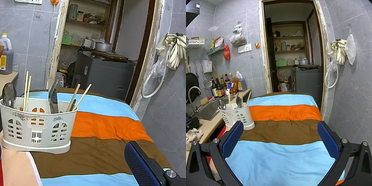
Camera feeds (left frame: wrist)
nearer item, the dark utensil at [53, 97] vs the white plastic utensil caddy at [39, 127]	The white plastic utensil caddy.
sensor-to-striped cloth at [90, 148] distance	16 in.
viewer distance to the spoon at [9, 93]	12 in.
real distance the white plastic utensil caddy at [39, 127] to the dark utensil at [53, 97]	3 in.
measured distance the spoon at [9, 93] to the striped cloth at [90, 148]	11 in.
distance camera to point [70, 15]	78 in.
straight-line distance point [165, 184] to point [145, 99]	49 in.
